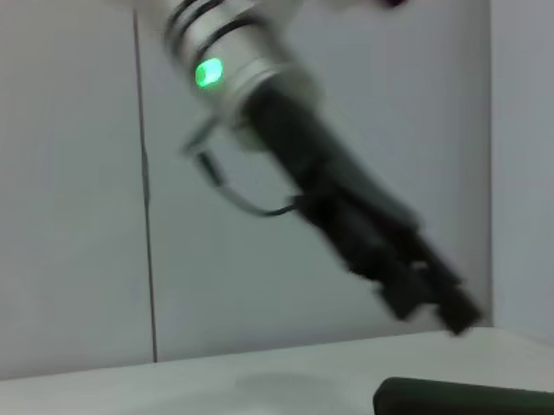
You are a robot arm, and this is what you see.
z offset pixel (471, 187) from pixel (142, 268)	13.5 centimeters
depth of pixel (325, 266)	95.4 centimeters
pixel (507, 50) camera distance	95.6 centimeters
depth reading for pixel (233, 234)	90.9 centimeters
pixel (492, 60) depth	98.4 centimeters
